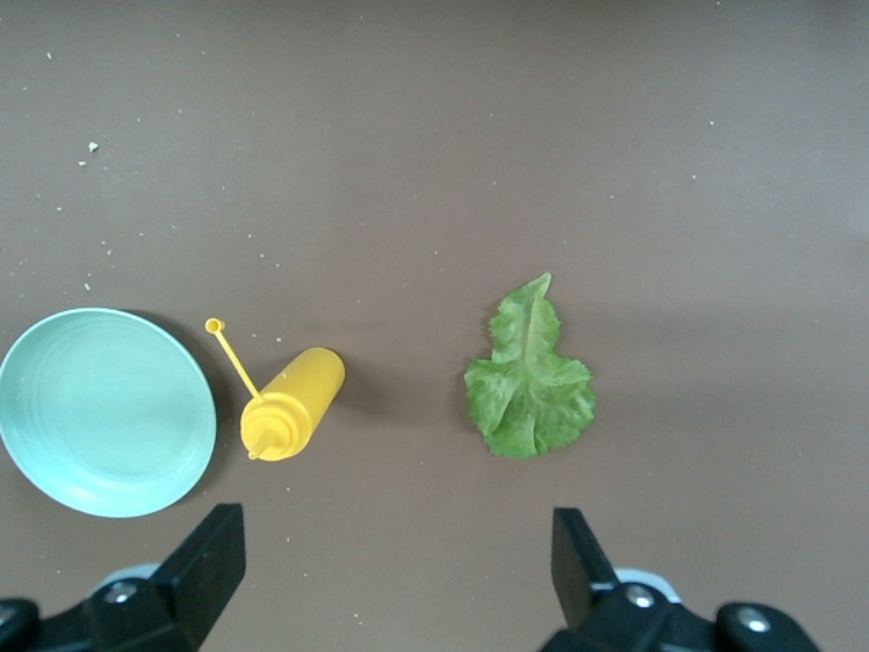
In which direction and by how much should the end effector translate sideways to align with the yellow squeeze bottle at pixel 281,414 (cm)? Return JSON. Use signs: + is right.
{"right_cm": -8.9}

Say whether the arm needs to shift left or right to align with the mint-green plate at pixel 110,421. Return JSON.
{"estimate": "left"}

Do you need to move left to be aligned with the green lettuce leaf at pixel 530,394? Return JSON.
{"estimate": false}

